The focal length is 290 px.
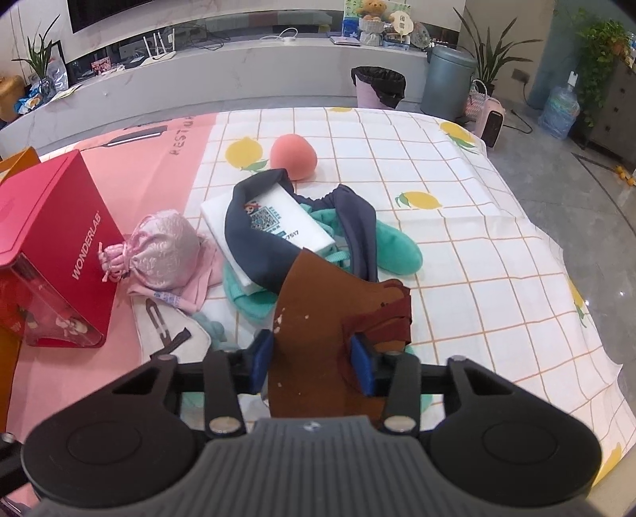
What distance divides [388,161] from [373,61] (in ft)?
4.396

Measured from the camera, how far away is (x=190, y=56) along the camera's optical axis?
3.782 feet

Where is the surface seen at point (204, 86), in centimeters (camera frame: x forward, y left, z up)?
(131.1, 58.3, 97.7)

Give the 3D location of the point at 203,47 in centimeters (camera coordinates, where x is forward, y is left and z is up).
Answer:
(122.9, 60.2, 121.6)

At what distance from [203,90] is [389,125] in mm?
1377

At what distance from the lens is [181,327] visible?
197 mm

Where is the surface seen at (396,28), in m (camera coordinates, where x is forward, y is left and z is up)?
(1.211, -0.465, 1.334)

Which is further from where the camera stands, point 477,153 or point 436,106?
point 436,106

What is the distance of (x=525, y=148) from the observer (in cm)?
129.8

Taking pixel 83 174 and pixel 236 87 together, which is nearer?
pixel 83 174

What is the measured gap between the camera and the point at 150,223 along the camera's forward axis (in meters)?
0.197

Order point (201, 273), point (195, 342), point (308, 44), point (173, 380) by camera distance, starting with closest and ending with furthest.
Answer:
1. point (173, 380)
2. point (195, 342)
3. point (201, 273)
4. point (308, 44)

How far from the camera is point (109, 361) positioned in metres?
0.192

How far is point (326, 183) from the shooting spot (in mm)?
321

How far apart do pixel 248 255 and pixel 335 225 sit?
0.095 metres

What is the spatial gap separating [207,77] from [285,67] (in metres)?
0.414

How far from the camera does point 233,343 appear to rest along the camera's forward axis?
0.208 meters

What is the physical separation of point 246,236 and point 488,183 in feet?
1.093

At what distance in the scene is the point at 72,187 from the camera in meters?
0.166

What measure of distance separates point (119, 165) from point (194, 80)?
1309 mm

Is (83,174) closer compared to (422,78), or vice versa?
(83,174)

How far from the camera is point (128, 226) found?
0.904 feet

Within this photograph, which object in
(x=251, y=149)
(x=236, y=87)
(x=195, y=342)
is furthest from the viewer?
(x=236, y=87)
